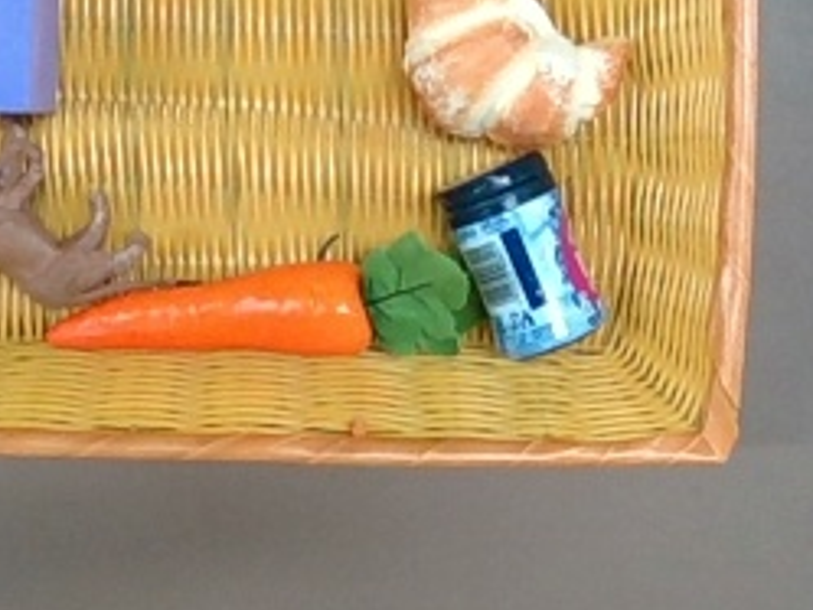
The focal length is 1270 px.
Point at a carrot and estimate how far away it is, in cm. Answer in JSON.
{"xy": [305, 311], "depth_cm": 52.8}
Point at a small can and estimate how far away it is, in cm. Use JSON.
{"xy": [507, 216], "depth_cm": 51.1}
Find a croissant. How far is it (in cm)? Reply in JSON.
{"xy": [501, 76], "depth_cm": 50.4}
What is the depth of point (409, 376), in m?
0.54
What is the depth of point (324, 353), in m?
0.54
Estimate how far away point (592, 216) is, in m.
0.56
